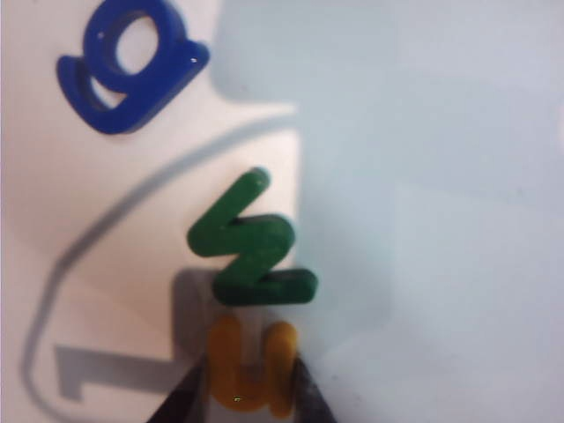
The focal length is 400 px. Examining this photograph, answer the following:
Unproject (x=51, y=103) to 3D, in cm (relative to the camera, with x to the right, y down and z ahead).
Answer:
(-5.6, -2.5, 9.6)

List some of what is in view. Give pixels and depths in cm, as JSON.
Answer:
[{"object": "green zigzag letter", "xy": [251, 244], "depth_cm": 9.0}]

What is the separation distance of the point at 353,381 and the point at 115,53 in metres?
0.10

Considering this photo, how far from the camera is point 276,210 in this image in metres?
0.09

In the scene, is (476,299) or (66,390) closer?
(476,299)

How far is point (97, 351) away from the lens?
4.42 inches

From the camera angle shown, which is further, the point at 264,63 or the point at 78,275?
the point at 78,275

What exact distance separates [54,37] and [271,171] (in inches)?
2.31

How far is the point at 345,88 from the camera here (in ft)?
0.27

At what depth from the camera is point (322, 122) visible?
3.35 inches

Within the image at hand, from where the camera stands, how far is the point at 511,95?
7.7 cm

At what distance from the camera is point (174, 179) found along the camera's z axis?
0.10m

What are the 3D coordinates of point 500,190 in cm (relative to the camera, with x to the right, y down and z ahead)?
(4.3, -0.4, 8.2)

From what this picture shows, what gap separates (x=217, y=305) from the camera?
101 mm

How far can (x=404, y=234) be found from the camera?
88mm

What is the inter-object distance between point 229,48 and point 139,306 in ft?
0.23

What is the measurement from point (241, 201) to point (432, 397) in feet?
0.21
